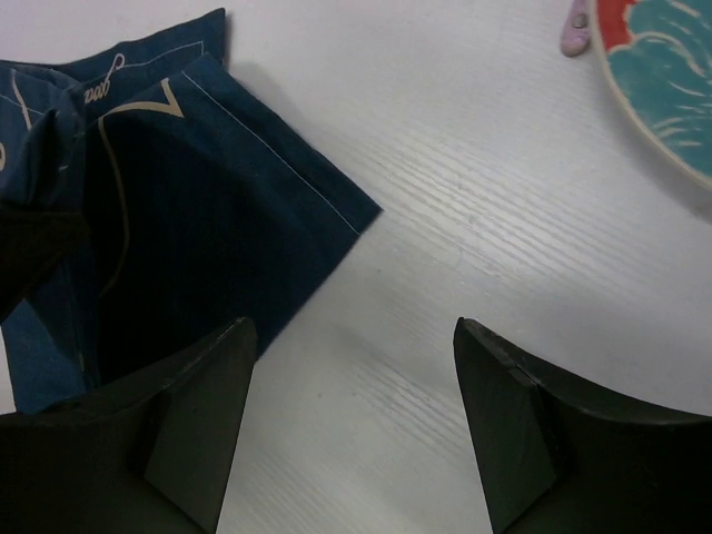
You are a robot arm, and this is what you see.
Direction to move the gripper sideways, toward the plate at 653,43: right.
If the navy cloth at 220,219 were picked up and set down at the plate at 653,43, it would have traveled across the image to the right.
Pushing the navy cloth at 220,219 to the plate at 653,43 moves it, in depth from the camera, closer
